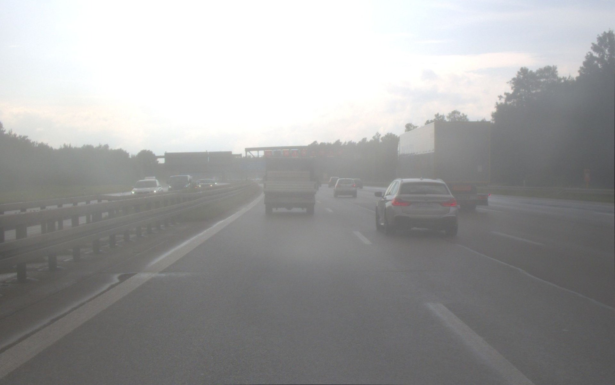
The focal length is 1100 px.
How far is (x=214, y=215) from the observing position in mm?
38641

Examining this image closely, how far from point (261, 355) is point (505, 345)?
7.39 feet

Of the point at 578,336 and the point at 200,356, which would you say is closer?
the point at 200,356

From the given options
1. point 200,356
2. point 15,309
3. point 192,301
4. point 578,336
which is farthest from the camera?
point 192,301

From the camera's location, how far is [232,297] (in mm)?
13910

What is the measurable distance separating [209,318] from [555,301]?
14.4ft

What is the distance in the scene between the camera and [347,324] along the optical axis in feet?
37.6

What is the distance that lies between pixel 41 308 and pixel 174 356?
3.88 metres

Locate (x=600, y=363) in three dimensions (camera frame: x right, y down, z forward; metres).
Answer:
(2.44, 1.44, 9.08)

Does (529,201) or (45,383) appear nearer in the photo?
(45,383)

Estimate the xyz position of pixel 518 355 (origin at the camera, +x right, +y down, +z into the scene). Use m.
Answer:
(1.82, 1.41, 9.38)

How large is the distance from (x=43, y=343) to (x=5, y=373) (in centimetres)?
154

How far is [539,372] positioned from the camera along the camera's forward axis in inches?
341

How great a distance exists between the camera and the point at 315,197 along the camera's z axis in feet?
137

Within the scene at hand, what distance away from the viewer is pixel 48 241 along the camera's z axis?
1561 centimetres

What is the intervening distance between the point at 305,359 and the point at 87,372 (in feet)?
5.89

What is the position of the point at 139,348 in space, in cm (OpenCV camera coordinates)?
(-147, 140, 969)

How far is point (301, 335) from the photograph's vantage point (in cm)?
1055

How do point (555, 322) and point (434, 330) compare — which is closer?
point (434, 330)

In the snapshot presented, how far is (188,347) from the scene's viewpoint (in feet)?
32.0

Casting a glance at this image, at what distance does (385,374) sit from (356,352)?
1.19 metres

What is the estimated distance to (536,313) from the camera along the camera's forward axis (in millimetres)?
12049

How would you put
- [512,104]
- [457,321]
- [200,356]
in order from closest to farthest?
[200,356], [457,321], [512,104]
